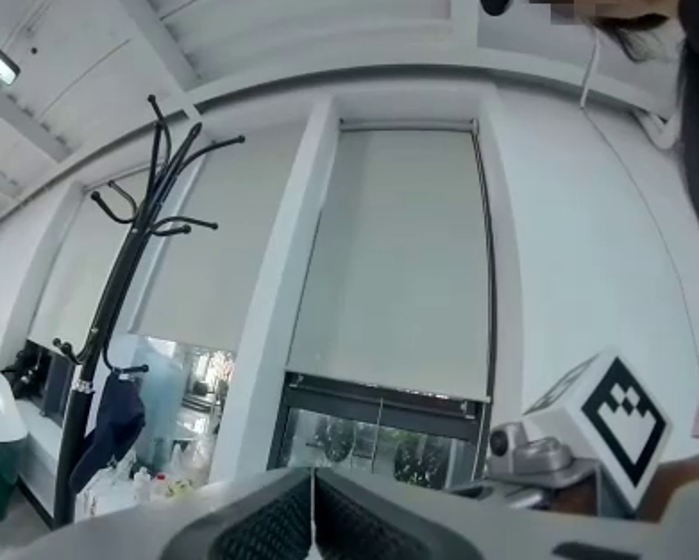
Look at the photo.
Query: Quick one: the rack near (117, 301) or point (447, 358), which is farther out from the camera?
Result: point (447, 358)
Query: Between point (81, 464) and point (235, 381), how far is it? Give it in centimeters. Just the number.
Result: 49.8
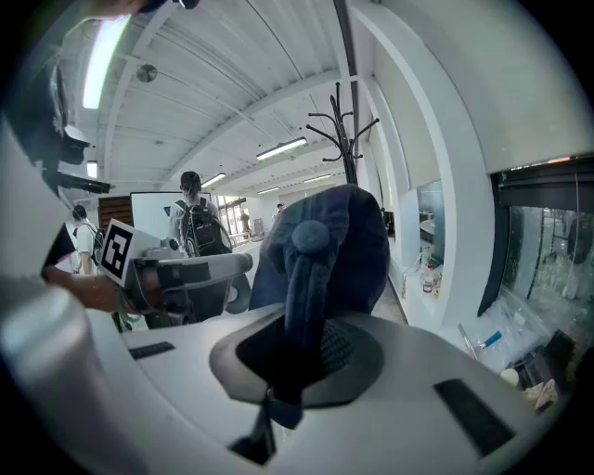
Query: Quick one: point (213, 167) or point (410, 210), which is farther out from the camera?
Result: point (213, 167)
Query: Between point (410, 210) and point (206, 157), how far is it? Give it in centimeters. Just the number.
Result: 407.8
